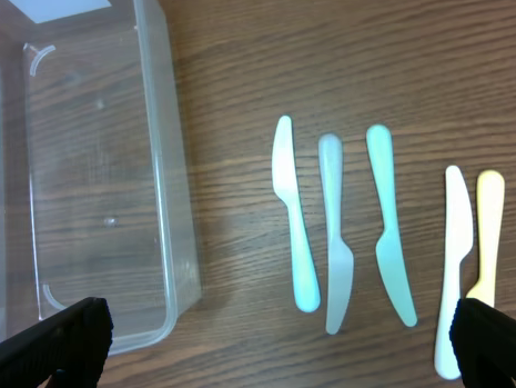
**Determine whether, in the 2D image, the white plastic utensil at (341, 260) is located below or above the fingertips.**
Above.

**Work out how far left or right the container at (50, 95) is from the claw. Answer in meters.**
0.237 meters to the left.

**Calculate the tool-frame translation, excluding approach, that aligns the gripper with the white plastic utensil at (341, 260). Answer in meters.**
0.056 meters to the right, then 0.119 meters down.

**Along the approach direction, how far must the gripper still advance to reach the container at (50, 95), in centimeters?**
30.5 centimeters.

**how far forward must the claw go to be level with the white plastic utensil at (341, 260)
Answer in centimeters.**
18.8 centimeters.

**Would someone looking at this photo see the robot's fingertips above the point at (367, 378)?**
Yes.

